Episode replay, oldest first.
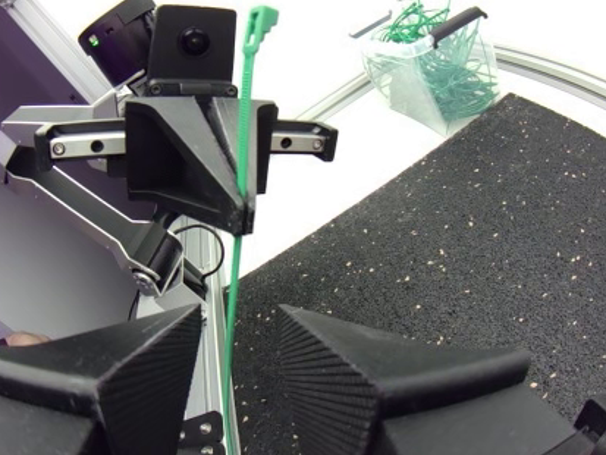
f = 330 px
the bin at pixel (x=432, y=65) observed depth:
40.3 cm
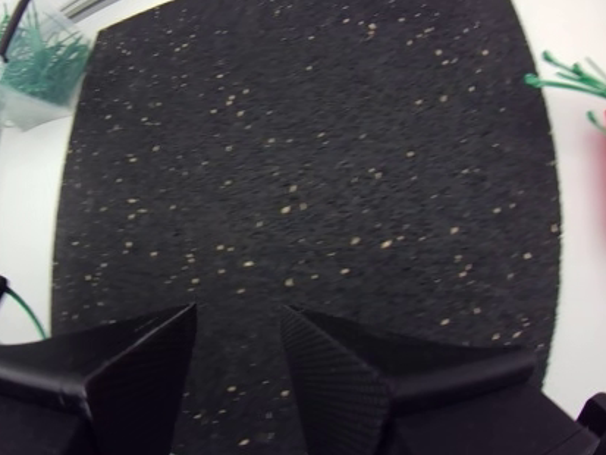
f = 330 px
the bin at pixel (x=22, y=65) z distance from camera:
29.1 cm
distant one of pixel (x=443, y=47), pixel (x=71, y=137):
pixel (x=71, y=137)
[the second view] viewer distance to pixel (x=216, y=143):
32.0 cm
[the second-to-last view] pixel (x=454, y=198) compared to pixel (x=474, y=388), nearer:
pixel (x=474, y=388)
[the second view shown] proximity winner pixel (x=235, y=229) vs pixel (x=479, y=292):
pixel (x=479, y=292)
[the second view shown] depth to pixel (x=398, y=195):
26.9 cm
